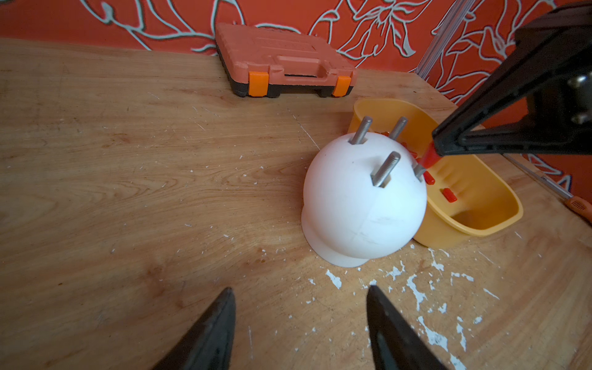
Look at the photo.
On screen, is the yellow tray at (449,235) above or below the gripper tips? above
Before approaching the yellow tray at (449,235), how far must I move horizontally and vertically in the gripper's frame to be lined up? right: 16.6 cm, down: 6.8 cm
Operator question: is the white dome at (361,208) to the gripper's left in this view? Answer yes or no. no
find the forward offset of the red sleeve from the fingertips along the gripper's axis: 8.8 cm
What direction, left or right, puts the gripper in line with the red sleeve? right
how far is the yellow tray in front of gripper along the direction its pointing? 11.7 cm
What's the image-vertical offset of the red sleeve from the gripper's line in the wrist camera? up: 3.0 cm
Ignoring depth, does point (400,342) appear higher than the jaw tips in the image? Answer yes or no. no
